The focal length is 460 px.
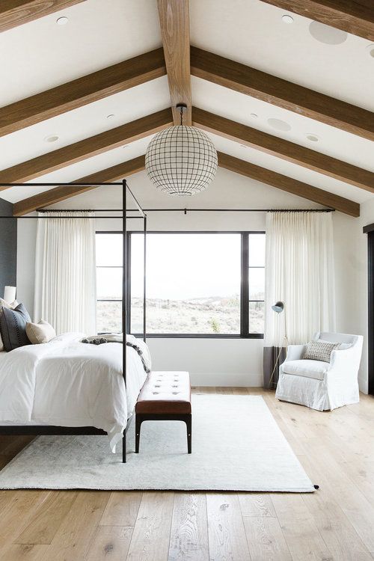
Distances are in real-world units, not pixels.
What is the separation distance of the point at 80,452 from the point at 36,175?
3.02 metres

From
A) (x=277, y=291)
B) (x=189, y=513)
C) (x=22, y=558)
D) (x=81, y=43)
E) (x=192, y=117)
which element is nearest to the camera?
(x=22, y=558)

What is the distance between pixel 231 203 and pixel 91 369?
3.78m

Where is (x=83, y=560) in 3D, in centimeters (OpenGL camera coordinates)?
(-51, -137, -225)

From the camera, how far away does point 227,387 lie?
21.1ft

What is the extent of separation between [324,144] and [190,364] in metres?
3.40

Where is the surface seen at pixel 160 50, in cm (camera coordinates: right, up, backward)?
(-22, 193, -387)

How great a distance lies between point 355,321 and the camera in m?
6.27

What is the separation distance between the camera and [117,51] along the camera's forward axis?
12.0ft

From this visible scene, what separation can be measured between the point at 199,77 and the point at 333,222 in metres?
3.19

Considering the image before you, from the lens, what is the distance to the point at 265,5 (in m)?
2.91

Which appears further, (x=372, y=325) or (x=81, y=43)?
(x=372, y=325)

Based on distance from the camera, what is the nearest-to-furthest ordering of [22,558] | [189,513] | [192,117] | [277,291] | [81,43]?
[22,558] < [189,513] < [81,43] < [192,117] < [277,291]

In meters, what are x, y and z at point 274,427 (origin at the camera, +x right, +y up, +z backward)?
(0.84, -1.41, -4.42)

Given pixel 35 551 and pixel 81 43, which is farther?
pixel 81 43

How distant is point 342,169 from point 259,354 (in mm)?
2744

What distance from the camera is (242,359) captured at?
21.2 ft

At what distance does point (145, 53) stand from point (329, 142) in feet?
6.70

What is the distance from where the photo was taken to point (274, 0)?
258 cm

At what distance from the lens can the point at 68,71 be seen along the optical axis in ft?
12.1

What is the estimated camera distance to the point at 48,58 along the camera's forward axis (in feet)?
11.1

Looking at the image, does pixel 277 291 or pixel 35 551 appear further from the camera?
pixel 277 291

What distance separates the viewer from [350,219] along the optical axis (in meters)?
6.38
